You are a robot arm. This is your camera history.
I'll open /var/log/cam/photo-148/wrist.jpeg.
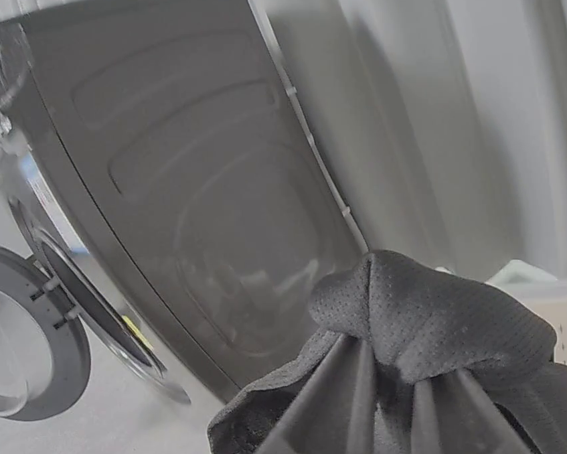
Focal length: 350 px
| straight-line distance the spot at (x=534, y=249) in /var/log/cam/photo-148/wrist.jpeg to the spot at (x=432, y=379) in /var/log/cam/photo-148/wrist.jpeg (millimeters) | 861 |
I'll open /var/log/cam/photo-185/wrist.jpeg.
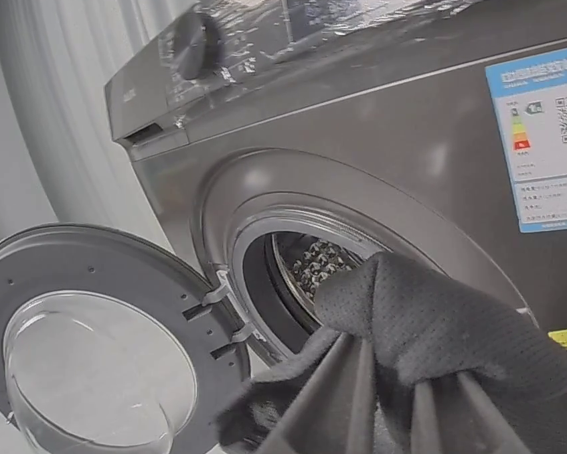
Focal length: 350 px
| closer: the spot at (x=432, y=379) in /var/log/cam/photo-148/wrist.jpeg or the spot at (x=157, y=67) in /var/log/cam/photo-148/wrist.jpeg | spot at (x=432, y=379) in /var/log/cam/photo-148/wrist.jpeg |
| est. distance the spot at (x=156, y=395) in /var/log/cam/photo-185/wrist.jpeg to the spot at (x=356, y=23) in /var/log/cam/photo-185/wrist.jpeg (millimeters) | 597 |
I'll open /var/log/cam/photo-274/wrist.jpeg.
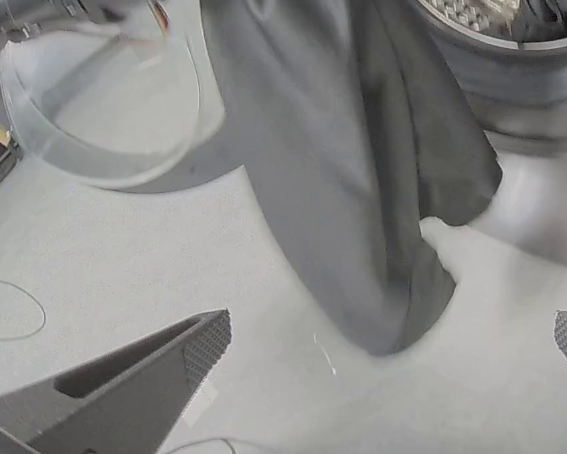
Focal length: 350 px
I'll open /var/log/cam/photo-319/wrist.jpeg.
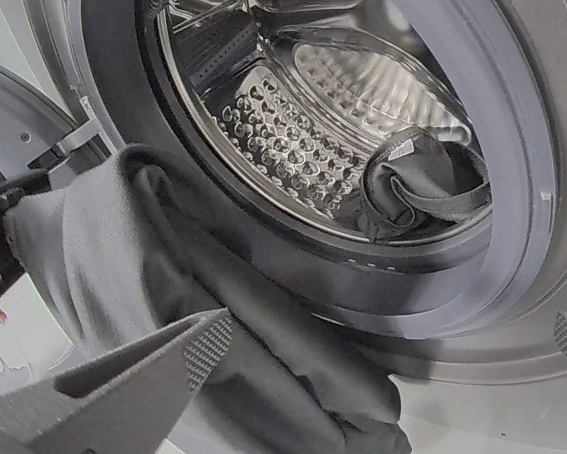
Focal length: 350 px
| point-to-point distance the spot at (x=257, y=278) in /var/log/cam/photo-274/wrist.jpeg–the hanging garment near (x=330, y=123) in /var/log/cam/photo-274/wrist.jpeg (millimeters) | 590 |
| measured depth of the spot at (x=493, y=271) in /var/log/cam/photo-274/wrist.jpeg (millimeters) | 495 |
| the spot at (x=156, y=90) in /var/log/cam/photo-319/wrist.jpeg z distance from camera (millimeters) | 308 |
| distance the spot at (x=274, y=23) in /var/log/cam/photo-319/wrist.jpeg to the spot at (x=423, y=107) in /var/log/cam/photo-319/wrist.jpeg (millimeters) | 257 |
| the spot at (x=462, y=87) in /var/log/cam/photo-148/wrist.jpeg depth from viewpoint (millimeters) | 598 |
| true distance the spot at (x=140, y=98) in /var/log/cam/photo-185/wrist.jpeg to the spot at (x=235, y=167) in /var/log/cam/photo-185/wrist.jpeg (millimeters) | 162 |
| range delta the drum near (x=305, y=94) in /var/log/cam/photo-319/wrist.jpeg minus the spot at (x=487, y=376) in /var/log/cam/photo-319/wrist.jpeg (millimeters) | 292 |
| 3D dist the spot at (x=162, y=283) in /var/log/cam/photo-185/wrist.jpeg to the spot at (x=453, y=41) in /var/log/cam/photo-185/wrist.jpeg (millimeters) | 465 |
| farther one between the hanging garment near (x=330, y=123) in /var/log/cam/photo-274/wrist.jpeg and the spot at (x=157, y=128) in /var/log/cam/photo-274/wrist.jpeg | spot at (x=157, y=128) in /var/log/cam/photo-274/wrist.jpeg |
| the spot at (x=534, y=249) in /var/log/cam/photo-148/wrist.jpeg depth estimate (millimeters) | 718 |
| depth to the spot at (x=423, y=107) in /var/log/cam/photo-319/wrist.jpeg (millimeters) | 432 |
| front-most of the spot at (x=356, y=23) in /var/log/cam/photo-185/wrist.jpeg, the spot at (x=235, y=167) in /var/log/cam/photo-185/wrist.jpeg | spot at (x=356, y=23) in /var/log/cam/photo-185/wrist.jpeg |
